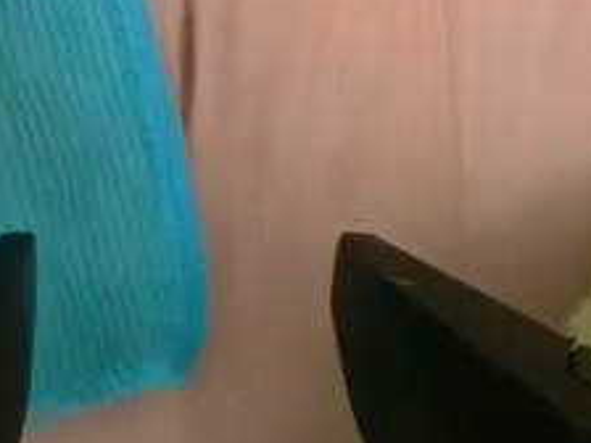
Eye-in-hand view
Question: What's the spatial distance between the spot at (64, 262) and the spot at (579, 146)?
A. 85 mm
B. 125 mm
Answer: A.

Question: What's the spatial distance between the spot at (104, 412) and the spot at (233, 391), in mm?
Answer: 20 mm.

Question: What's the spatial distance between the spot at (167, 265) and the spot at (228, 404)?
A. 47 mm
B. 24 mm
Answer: B.

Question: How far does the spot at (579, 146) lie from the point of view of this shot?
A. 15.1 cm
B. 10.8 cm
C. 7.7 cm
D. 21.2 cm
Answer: A.

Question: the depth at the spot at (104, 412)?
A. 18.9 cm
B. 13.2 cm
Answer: B.

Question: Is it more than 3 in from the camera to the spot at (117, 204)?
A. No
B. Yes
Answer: B.

